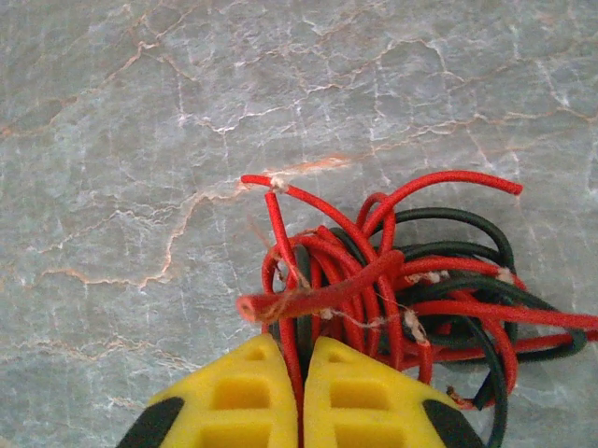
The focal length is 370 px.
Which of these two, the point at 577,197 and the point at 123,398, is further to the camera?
the point at 123,398

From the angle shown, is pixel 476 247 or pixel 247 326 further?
pixel 247 326

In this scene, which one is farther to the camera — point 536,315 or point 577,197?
point 577,197

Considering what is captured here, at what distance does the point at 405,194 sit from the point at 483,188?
0.03 metres

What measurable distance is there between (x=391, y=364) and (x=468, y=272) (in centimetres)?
3.4

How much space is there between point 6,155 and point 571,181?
30.8 cm

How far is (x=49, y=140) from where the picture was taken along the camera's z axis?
0.726 feet

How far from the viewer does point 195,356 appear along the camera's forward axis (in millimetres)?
168

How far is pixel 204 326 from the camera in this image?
0.550ft

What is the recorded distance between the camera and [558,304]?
115 millimetres

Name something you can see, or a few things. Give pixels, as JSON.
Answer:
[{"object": "cables", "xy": [411, 280]}]

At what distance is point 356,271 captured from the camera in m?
0.10

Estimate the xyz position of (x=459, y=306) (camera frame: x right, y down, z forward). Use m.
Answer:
(0.042, 0.023, 0.097)

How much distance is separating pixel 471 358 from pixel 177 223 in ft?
0.45

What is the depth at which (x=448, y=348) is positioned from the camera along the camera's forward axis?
113 millimetres

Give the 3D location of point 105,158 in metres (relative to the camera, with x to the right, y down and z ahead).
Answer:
(-0.110, -0.035, 0.201)

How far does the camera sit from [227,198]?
6.58 inches

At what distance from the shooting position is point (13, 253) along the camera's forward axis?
22.8 cm
